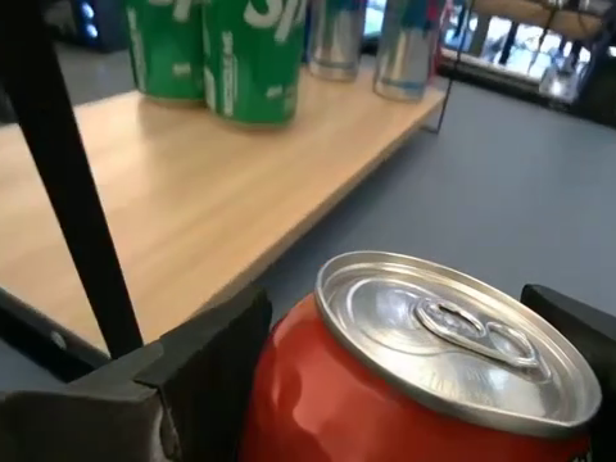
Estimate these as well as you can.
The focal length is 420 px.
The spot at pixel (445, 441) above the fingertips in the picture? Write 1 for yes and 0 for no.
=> 0.
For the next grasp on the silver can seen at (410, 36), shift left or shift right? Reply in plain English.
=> The side of the gripper that the silver can seen at (410, 36) is on is the right.
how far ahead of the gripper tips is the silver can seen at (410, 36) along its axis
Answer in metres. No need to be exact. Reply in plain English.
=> The forward offset of the silver can seen at (410, 36) from the gripper's fingertips along the gripper's axis is 0.29 m.
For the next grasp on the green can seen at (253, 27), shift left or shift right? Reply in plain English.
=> The green can seen at (253, 27) lies to the gripper's left.
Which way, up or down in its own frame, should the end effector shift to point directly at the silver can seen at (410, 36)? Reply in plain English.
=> In the gripper's frame, pointing straight at the silver can seen at (410, 36) requires the gripper to move up.
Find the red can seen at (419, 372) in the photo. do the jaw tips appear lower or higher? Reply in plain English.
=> The jaw tips are higher in the photo.
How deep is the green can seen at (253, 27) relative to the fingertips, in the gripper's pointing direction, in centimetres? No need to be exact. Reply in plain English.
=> Measured along the approach axis, the fingertips are short of the green can seen at (253, 27) by 17 cm.
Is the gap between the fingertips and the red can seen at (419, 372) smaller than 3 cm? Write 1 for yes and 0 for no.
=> 0
